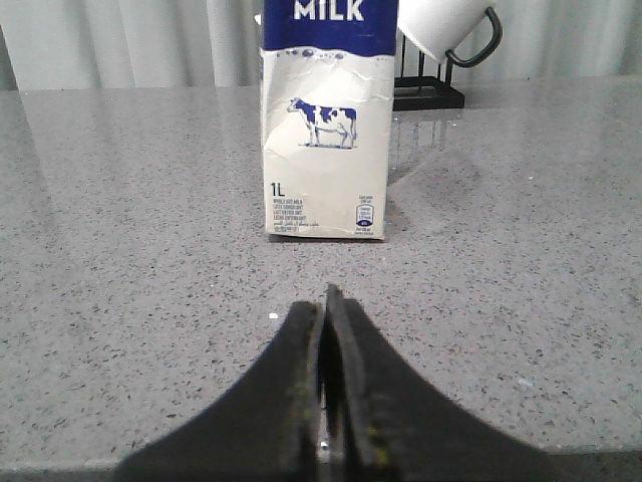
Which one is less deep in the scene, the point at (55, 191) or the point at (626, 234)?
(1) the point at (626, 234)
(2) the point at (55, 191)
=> 1
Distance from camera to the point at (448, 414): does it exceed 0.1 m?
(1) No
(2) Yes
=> 1
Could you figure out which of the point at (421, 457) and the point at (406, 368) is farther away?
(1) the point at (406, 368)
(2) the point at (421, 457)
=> 1
